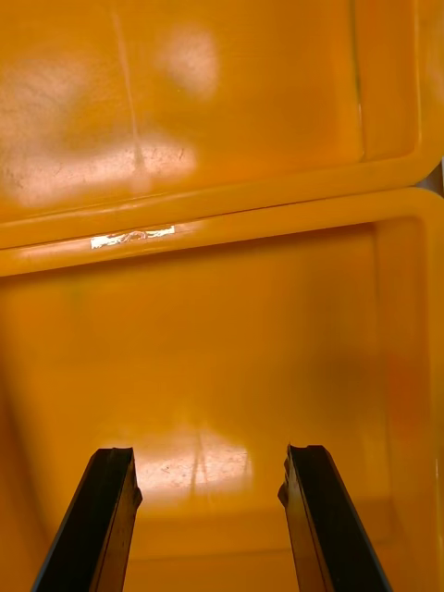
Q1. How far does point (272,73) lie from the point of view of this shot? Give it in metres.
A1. 0.239 metres

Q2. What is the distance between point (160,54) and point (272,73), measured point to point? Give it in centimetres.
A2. 7.6 centimetres

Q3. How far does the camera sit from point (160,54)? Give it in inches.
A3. 9.5 inches

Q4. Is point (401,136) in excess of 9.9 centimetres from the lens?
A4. yes

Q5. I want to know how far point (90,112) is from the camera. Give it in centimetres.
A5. 25.0 centimetres

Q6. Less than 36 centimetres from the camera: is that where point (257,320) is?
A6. yes

